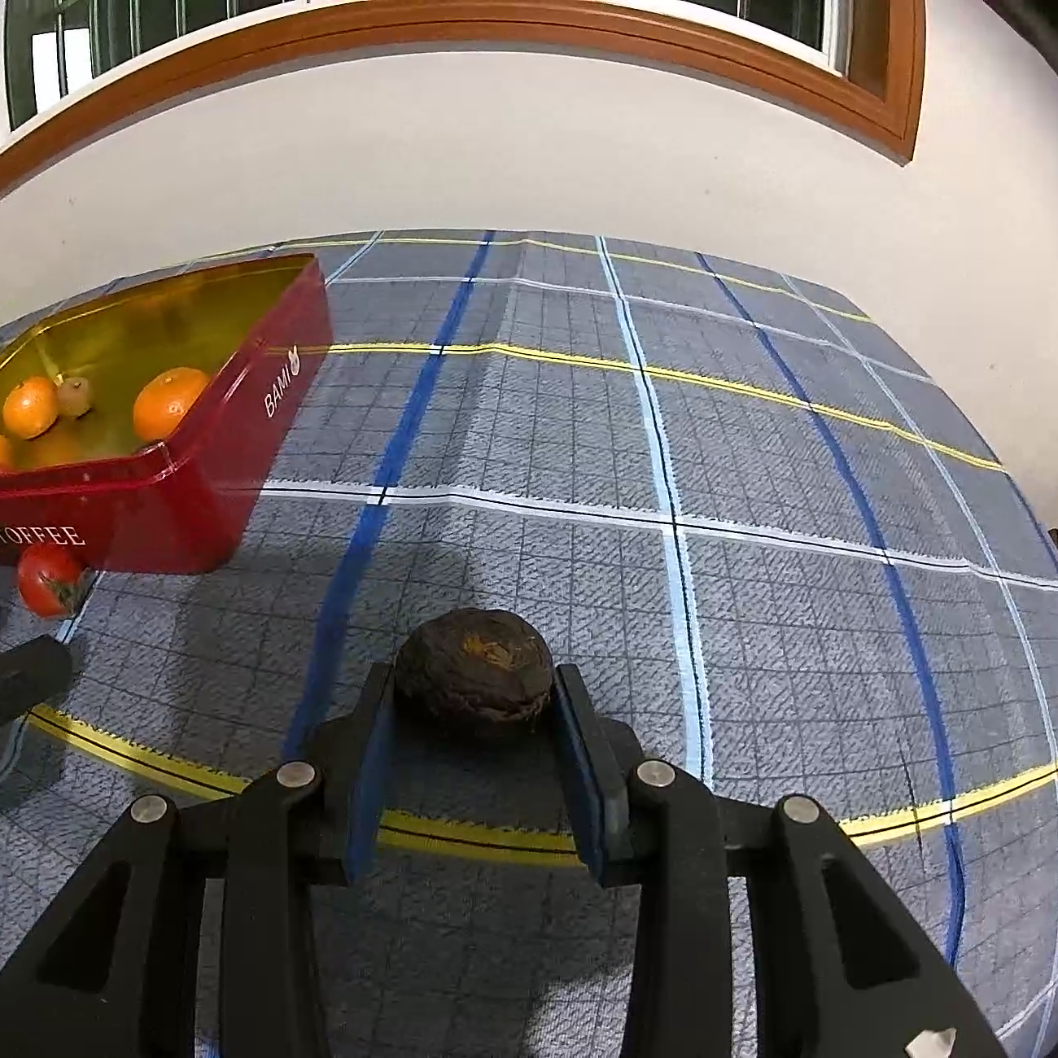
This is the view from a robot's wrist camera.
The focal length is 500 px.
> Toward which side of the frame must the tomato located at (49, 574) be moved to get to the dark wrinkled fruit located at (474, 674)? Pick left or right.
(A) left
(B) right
(B)
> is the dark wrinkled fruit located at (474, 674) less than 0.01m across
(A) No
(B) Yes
(A)
